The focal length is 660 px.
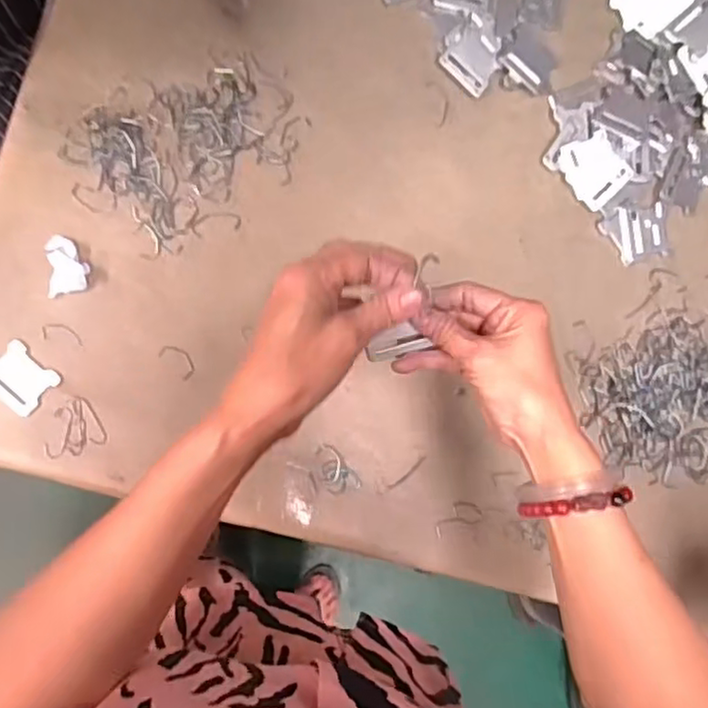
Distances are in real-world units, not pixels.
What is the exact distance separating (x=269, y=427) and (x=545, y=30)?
1.699 ft

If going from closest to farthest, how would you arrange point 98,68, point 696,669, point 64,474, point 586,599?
1. point 696,669
2. point 586,599
3. point 64,474
4. point 98,68

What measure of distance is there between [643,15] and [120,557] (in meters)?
0.658

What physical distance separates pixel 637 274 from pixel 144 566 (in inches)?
20.68

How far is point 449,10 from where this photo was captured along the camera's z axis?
64.1 centimetres

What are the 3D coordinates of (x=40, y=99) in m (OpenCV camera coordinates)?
(-0.264, -0.211, 0.571)

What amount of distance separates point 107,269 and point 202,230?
8.6 cm

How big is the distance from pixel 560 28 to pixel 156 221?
413mm

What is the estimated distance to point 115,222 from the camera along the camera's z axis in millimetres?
568

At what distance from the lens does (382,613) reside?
4.226 feet

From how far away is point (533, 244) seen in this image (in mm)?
629

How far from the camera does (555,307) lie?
24.72 inches

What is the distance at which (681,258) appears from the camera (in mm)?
653

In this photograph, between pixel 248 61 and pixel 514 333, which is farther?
pixel 248 61

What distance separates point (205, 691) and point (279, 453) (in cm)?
26.6

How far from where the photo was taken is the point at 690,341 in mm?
640

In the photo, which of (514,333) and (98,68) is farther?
(98,68)

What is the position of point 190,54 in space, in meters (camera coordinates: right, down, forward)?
(-0.143, -0.256, 0.600)

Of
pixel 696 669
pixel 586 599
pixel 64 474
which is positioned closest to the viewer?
pixel 696 669

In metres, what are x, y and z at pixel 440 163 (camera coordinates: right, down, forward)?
(0.076, -0.169, 0.628)

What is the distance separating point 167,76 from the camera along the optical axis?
595mm

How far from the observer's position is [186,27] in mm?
602

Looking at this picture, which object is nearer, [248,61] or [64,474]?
[64,474]
